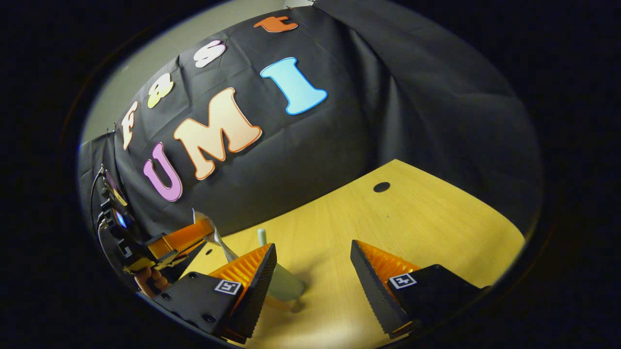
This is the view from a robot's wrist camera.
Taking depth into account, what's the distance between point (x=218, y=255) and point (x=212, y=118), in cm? 69.0
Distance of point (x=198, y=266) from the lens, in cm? 48.1
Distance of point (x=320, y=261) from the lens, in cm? 28.5
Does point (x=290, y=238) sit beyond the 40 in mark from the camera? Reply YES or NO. NO.
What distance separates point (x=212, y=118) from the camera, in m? 0.537
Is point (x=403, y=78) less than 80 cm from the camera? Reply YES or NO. YES.
